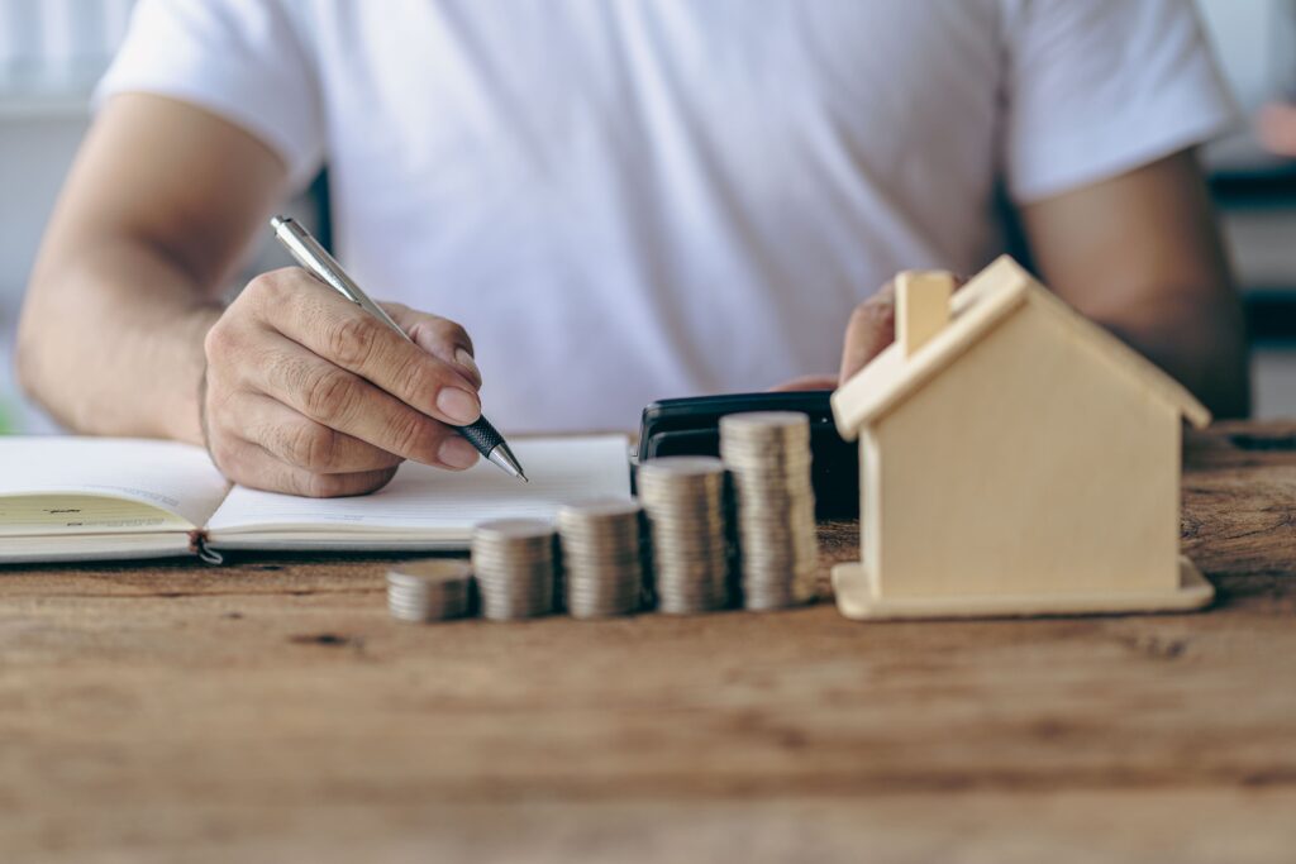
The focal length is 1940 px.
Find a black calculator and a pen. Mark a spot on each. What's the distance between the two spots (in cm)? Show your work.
Black calculator: pixel (704, 439), depth ~ 60.2 cm
Pen: pixel (361, 300), depth ~ 66.2 cm
Difference in the image plane ~ 12.5 cm
Depth difference = 66.2 - 60.2 = 6.0 cm
Distance = sqrt(difference in the image plane**2 + depth difference**2) = sqrt(12.5**2 + 6.0**2) = 13.9 cm
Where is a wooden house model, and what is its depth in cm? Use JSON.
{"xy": [1014, 462], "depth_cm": 51.0}
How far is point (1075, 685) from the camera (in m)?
0.476
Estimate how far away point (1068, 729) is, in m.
0.455
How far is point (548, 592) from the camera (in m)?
0.530
